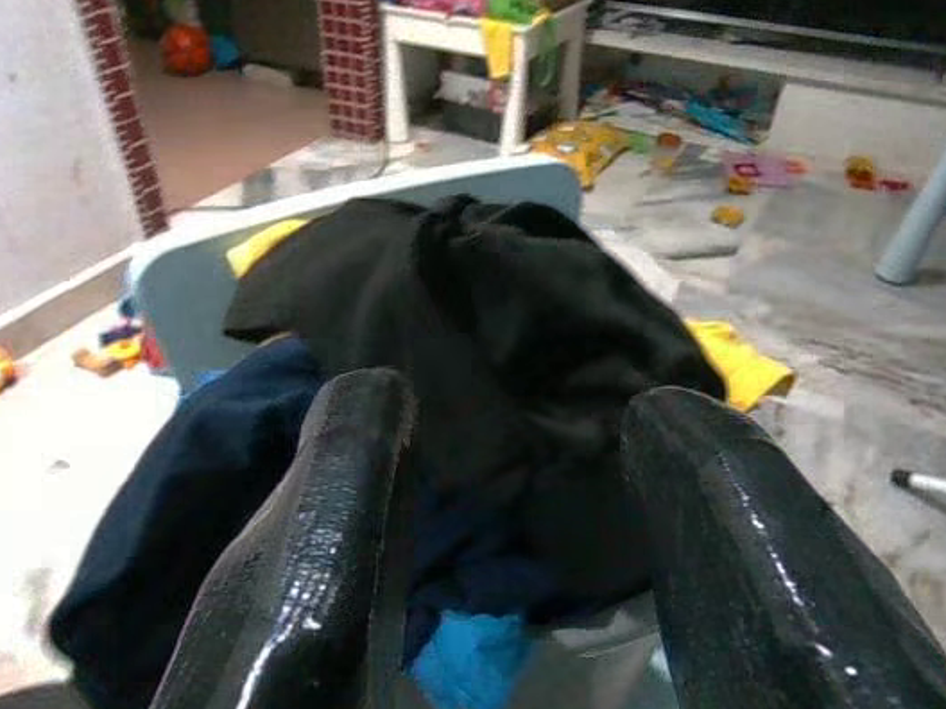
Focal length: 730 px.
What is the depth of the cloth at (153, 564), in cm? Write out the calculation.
Actual span ~ 15.5 cm
Endpoints: (81, 690), (282, 341)
Apparent span = sqrt((282 - 81)**2 + (690 - 341)**2) = 403 px
Depth = focal length * actual span / apparent span = 730 * 15.5 / 403 = 28.1 cm
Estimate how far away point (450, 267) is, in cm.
27.2
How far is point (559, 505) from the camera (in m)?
0.279
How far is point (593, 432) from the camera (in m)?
0.281
